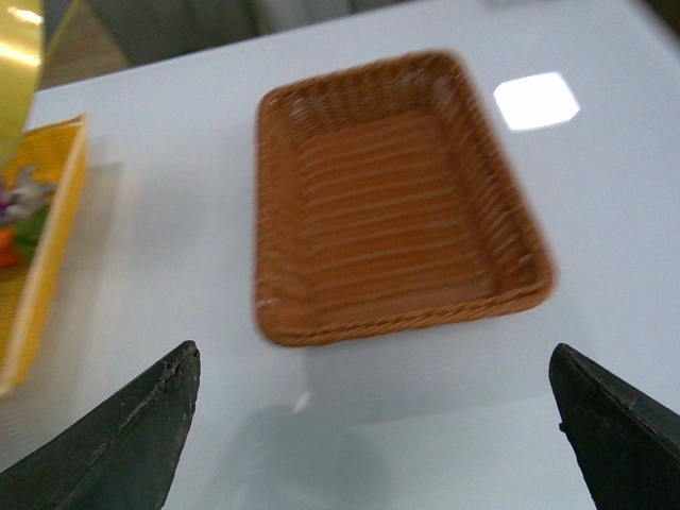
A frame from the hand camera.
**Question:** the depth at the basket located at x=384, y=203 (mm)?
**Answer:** ~462 millimeters

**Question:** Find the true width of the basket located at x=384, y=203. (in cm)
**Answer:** ~24.2 centimeters

